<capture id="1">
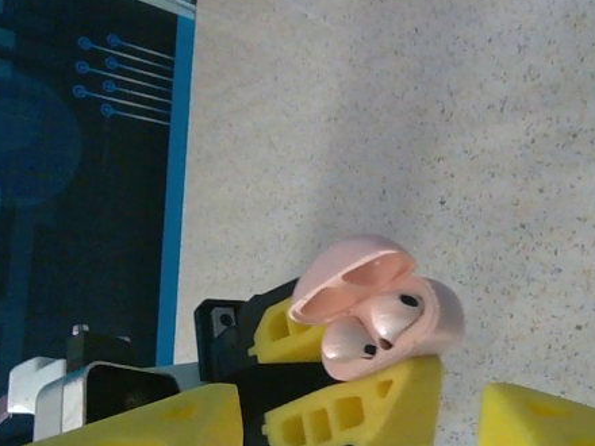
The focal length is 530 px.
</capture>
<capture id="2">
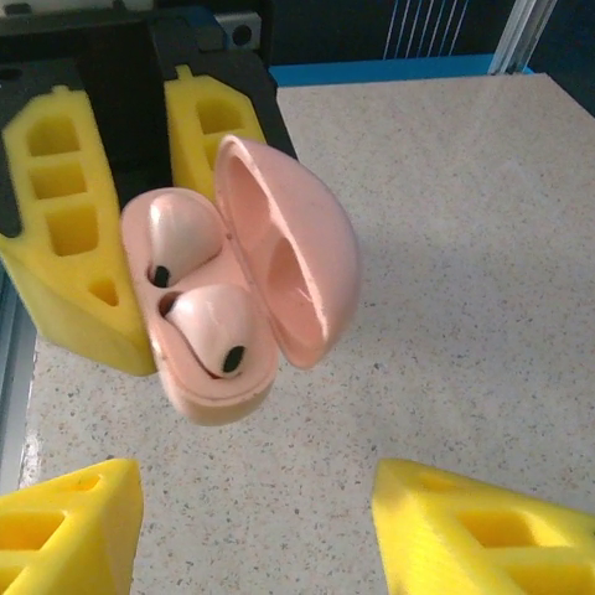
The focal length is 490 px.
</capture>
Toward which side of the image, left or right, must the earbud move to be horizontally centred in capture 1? Left
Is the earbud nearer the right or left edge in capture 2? Left
